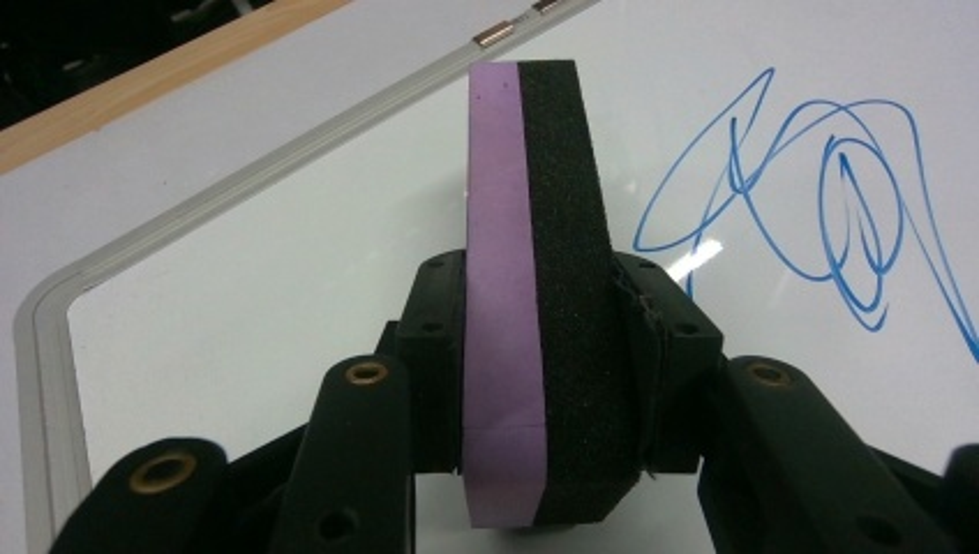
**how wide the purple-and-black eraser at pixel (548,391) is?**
About 0.026 meters.

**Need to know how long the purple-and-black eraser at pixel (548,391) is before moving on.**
About 0.103 meters.

